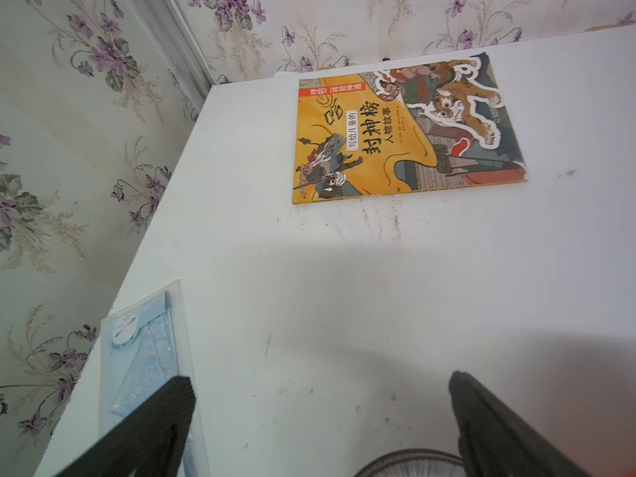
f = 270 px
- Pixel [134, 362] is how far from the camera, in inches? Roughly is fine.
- 10 in.
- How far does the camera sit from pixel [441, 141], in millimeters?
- 280 mm.
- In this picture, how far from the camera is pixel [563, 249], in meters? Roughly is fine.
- 0.21 m.
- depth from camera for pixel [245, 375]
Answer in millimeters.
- 227 mm.
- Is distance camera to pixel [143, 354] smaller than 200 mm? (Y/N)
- N.
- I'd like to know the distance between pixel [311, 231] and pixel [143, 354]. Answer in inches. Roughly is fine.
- 8 in.
